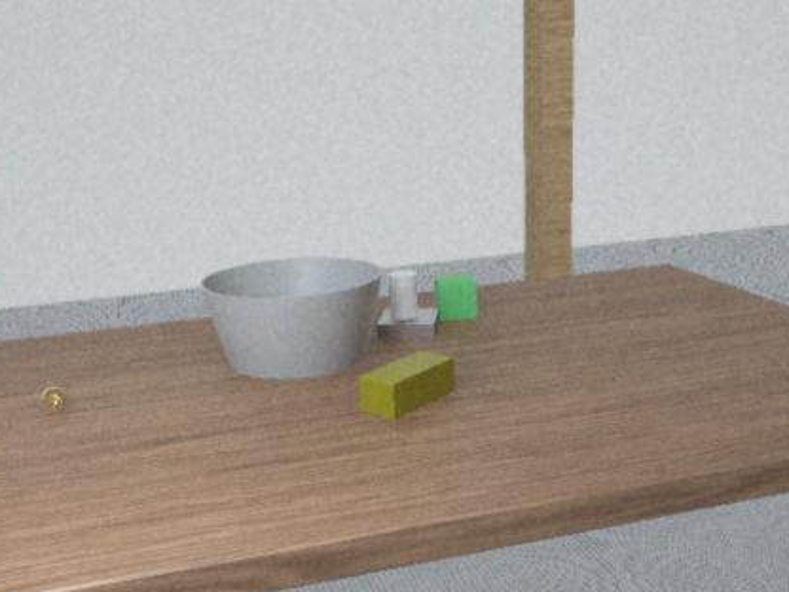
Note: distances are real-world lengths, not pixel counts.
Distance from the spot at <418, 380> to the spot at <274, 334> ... 15.8 cm
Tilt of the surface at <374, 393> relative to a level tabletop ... 90 degrees
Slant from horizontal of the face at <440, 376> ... 89 degrees
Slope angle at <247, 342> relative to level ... 76 degrees
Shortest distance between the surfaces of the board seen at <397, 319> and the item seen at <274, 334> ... 2.0 cm
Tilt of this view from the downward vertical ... 76 degrees
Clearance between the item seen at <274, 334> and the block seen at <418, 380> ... 7.9 cm
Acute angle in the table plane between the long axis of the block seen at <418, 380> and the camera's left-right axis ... 50 degrees
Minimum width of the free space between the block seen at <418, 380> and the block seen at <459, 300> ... 21.6 cm
